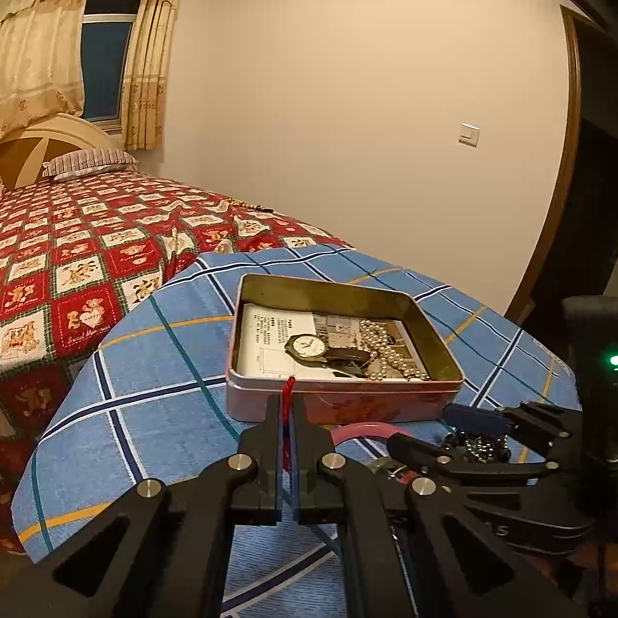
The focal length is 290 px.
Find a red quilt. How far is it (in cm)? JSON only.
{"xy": [76, 271], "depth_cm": 34.9}
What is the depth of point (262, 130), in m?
1.610
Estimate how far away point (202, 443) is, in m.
0.185
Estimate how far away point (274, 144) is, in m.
1.601
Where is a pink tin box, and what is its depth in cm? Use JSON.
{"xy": [340, 400], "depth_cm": 20.4}
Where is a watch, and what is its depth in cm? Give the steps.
Position in the image: (308, 348)
Edges: (284, 347), (365, 351)
Span in pixels = √((365 - 284)² + (351 - 347)²) = 81 px
Physical span ≈ 7.5 cm
Depth = focal length × physical span / span in pixels = 290 × 7.5 / 81 = 26.9 cm
